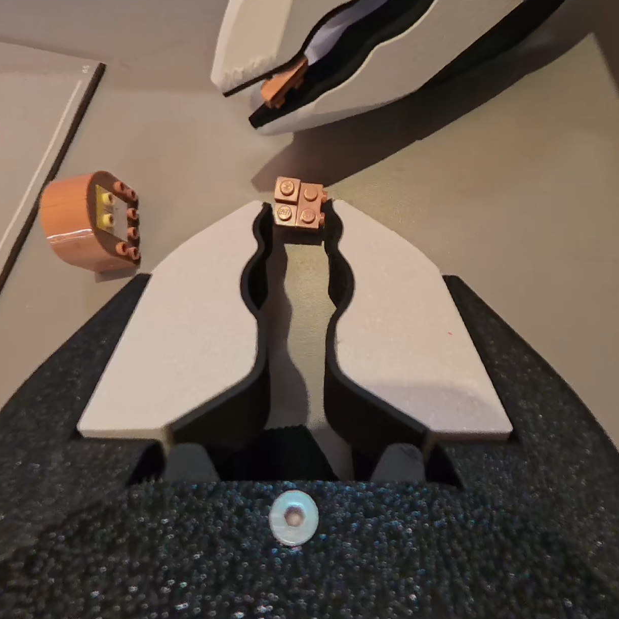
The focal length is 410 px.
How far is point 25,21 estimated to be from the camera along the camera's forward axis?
0.556 feet

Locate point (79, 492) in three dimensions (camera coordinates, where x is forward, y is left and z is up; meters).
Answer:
(0.060, 0.031, -0.023)

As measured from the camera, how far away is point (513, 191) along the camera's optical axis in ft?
0.473

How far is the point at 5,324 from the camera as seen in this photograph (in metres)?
0.157

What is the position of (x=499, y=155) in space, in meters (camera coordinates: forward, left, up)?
(0.145, -0.071, 0.060)

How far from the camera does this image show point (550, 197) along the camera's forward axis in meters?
0.143

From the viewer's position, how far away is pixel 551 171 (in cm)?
14.3

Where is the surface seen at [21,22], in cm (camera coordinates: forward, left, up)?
(17.0, 13.9, 13.9)

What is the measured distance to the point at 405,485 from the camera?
0.057 meters

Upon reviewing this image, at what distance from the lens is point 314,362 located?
0.479 feet

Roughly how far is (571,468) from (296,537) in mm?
40

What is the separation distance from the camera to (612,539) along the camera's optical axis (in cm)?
5.8

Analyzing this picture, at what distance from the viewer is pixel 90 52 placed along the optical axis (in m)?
0.165
